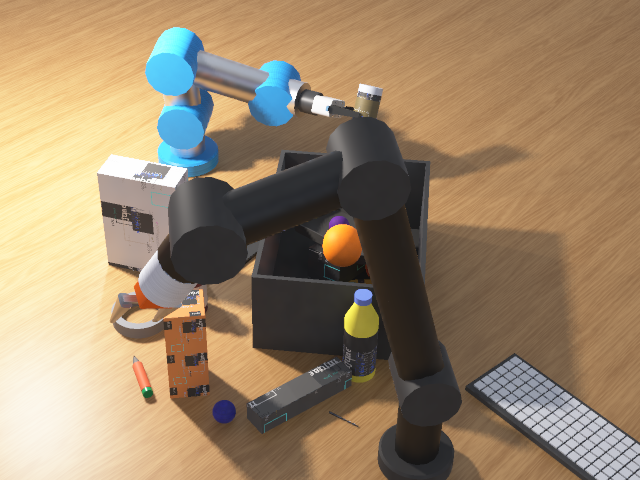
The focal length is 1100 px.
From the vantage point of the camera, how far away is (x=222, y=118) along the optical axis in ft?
8.611

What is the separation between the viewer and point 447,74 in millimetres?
2813

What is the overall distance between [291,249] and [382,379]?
39.7 cm

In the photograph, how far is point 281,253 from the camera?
2227 mm

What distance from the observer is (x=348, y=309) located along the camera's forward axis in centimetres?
193.3

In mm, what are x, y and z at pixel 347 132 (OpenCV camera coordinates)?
(36, -139, 1423)

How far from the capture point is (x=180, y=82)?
7.516 feet

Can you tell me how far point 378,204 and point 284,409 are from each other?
1.886ft

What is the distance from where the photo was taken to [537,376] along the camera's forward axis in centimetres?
195.1

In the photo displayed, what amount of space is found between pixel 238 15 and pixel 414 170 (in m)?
1.046

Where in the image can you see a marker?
(142, 378)

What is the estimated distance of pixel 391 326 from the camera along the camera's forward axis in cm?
158.0

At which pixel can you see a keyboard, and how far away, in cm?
(557, 421), 187.2 cm

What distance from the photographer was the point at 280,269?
218.7 centimetres

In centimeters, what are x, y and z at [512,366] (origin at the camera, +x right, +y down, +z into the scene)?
(34.4, 22.6, 196.9)

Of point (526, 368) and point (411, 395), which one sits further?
point (526, 368)

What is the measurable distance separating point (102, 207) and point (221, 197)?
782mm

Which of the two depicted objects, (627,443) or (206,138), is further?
(206,138)

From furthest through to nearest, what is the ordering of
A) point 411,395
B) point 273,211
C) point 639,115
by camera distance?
1. point 639,115
2. point 411,395
3. point 273,211
